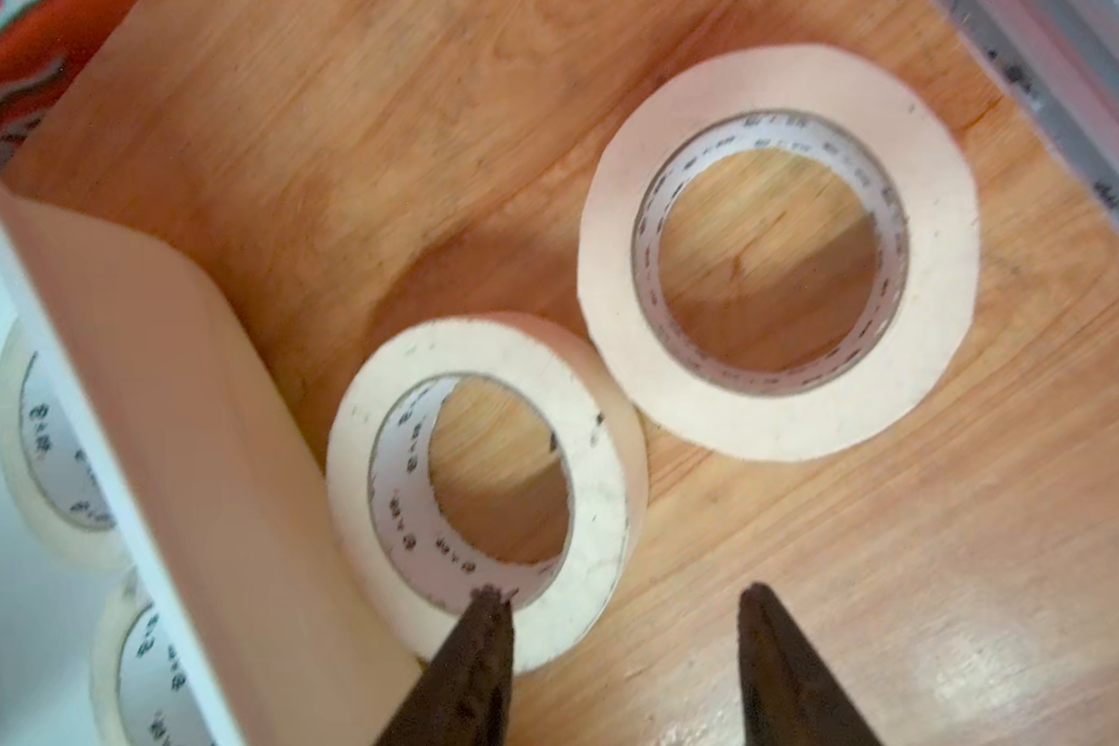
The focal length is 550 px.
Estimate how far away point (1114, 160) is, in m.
0.200
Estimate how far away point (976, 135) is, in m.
0.183
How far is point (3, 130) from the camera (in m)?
0.302
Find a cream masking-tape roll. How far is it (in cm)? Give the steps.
Position in the image: (808, 100)
Edges: (578, 253), (979, 253)
Apparent size = 979 - 578 = 401 px
Physical size ~ 11.9 cm
Distance = focal length * physical size / apparent size = 550 * 11.9 / 401 = 16.3 cm
